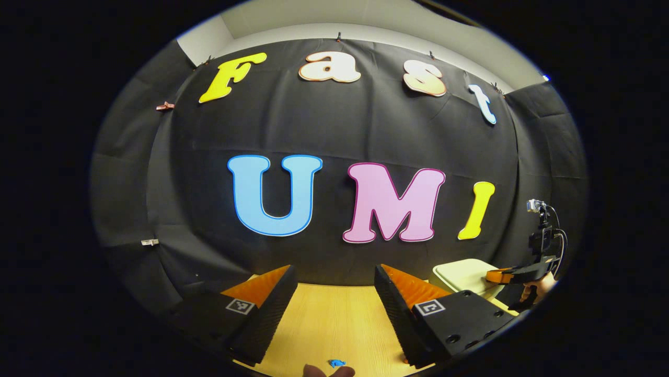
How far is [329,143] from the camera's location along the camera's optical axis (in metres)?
0.515

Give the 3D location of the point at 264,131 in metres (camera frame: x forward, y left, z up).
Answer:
(0.501, 0.238, 0.229)

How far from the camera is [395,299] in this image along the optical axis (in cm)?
7.9

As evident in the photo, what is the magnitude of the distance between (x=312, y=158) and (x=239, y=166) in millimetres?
259

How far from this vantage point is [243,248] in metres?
0.569

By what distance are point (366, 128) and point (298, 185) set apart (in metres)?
0.308

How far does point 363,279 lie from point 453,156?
0.673m

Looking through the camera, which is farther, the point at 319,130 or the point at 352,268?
the point at 352,268

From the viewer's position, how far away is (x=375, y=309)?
0.477 m

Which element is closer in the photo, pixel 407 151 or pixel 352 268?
pixel 407 151

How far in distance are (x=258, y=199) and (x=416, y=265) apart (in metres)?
0.688

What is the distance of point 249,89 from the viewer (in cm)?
48.0

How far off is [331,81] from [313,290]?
0.966 m

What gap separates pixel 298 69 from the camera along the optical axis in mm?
486

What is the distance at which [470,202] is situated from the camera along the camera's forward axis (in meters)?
0.537

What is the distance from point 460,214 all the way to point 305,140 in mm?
686

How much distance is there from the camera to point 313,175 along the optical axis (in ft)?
1.710

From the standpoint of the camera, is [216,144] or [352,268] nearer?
[216,144]

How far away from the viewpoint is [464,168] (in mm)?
518

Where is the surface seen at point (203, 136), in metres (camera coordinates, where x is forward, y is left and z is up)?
(0.483, 0.529, 0.247)

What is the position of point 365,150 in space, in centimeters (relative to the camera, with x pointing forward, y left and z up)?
(51.7, -9.9, 15.0)
